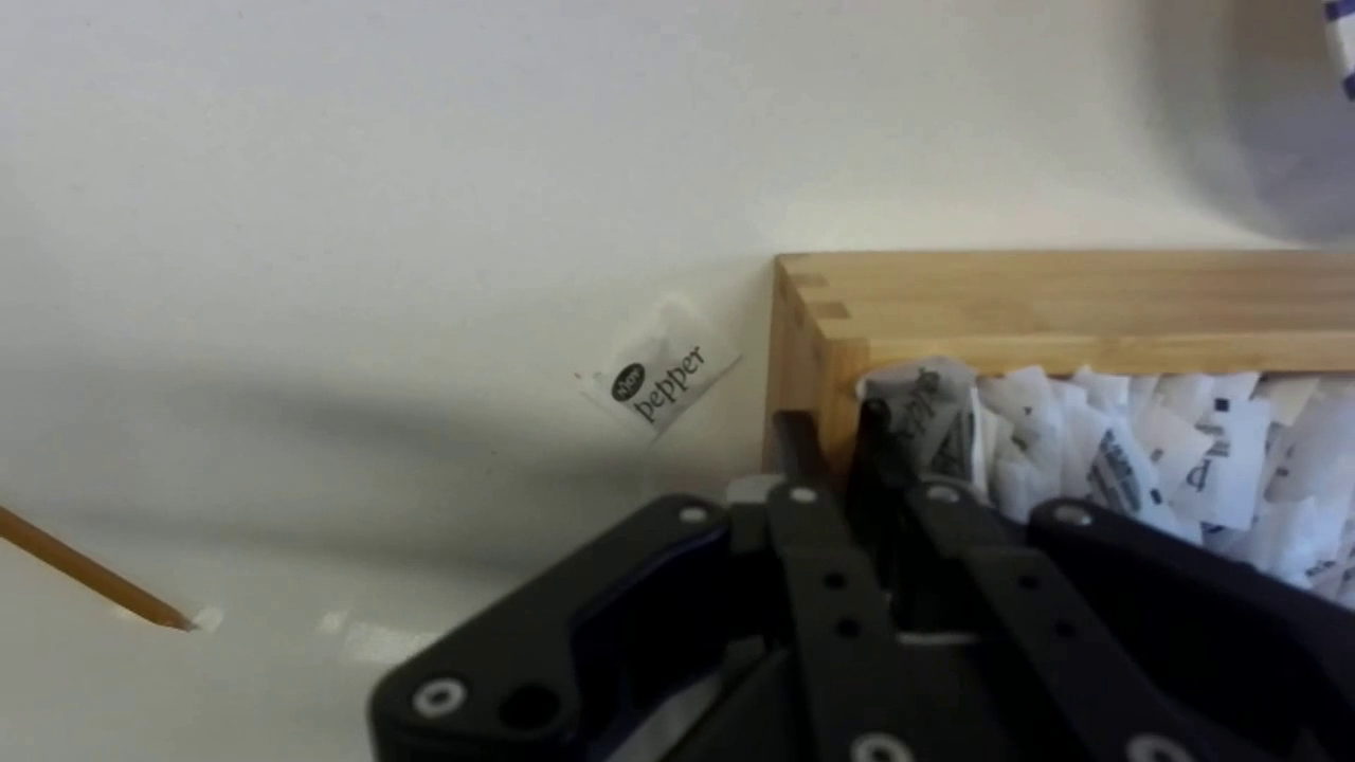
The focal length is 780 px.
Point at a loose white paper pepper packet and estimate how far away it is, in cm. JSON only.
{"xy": [667, 372], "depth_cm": 21.3}
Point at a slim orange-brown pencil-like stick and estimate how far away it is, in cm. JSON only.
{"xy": [90, 573], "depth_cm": 22.7}
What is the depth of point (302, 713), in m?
0.259
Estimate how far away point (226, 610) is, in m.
0.237
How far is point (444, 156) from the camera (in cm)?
18.3
